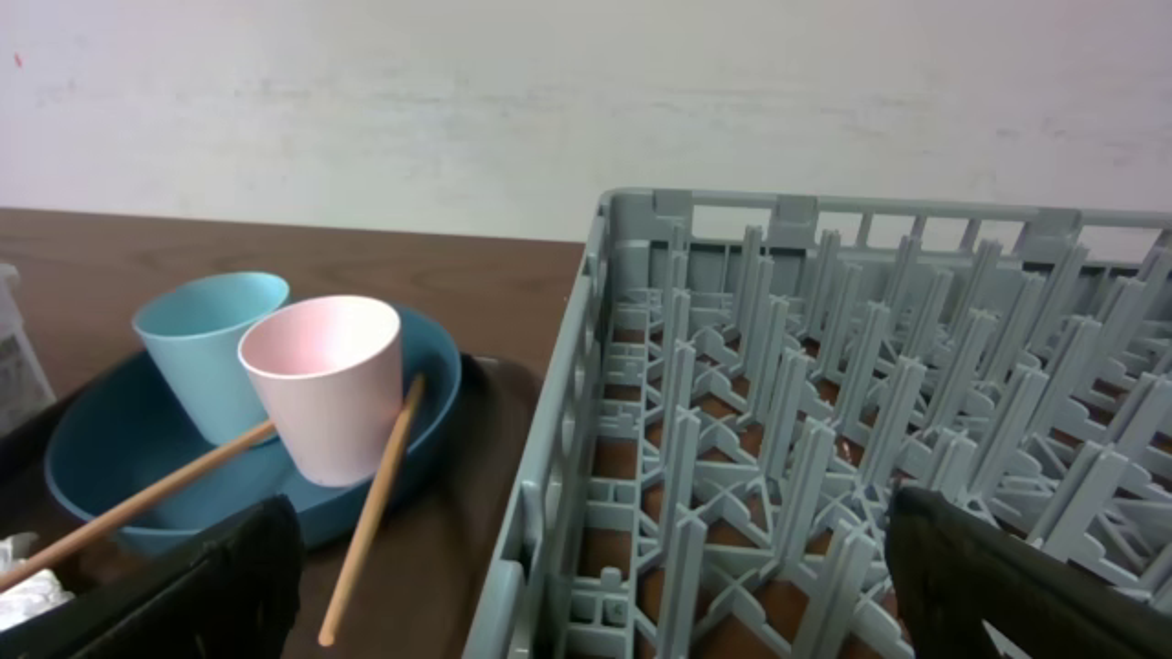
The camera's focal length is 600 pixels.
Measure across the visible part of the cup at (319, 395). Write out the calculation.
Real size ≈ 6.7 cm
Endpoints: (273, 420), (400, 354)
Size in pixels = √((400 − 273)² + (420 − 354)²) = 143 px
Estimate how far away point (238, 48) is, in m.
0.57
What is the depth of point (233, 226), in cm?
66.0
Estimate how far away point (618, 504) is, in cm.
29.8
